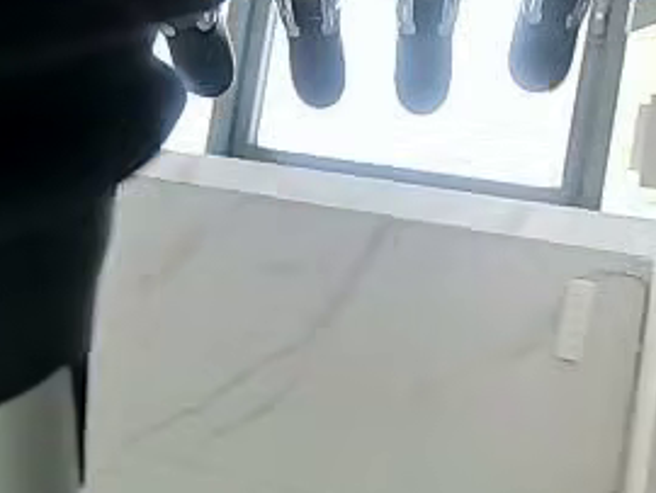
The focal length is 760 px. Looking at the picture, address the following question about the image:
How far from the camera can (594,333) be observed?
1987 millimetres

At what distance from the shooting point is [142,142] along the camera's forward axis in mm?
58

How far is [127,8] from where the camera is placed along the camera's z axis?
0.166 ft

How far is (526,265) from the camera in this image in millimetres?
2046

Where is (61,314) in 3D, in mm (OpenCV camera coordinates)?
(-20, 5, 60)

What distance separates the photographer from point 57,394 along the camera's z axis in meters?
0.064

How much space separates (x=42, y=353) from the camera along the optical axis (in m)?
0.060

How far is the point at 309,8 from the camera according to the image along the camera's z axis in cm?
14.0

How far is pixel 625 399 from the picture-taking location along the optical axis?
195.9 cm

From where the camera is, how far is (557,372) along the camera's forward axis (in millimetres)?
2015
